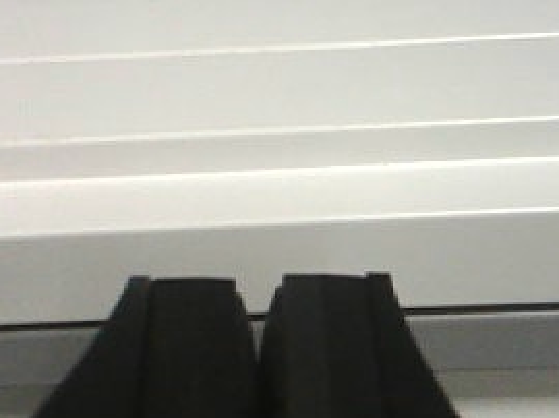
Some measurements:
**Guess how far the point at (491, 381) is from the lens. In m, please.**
0.238 m.

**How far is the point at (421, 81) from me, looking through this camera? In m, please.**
0.258 m.

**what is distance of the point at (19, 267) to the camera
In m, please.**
0.220 m.

